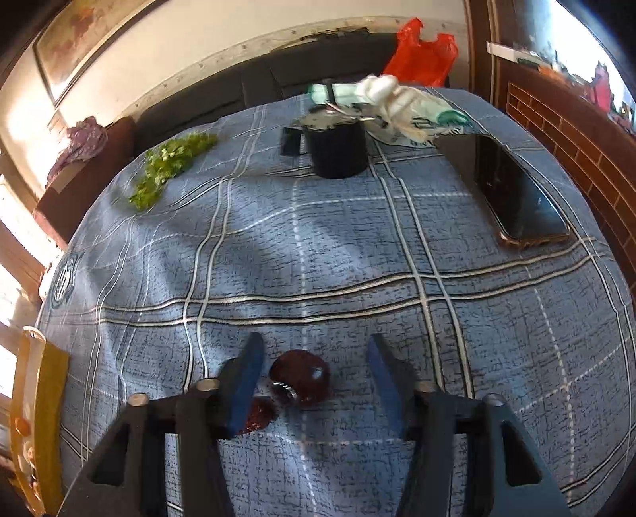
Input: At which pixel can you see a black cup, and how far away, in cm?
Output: (x=338, y=148), 18.6 cm
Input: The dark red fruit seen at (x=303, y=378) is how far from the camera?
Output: 10.4 cm
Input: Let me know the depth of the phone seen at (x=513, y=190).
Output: 13.7 cm
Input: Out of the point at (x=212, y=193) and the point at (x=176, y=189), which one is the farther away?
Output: the point at (x=176, y=189)
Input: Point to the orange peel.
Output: I don't see the orange peel anywhere in the frame.
